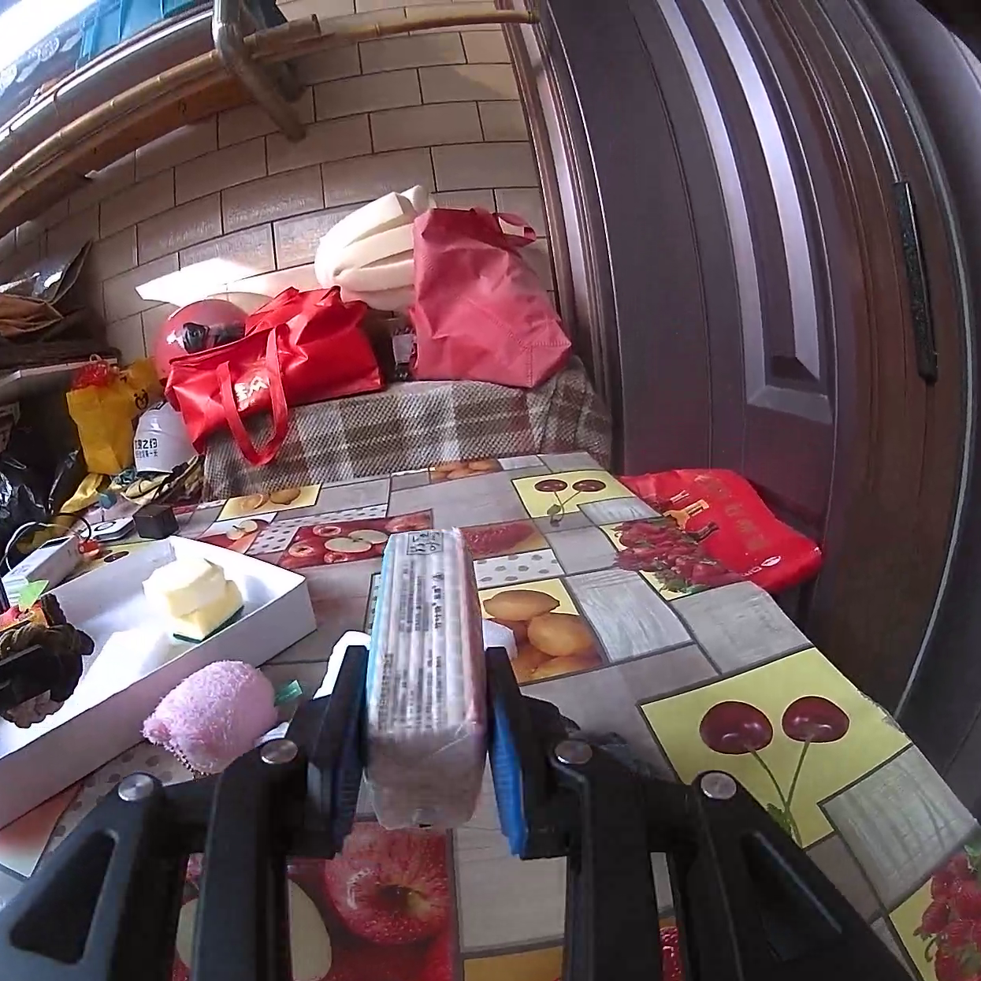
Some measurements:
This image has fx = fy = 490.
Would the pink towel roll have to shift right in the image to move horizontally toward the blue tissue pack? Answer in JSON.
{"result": "yes"}
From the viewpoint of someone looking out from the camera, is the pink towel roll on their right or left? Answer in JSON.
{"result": "left"}
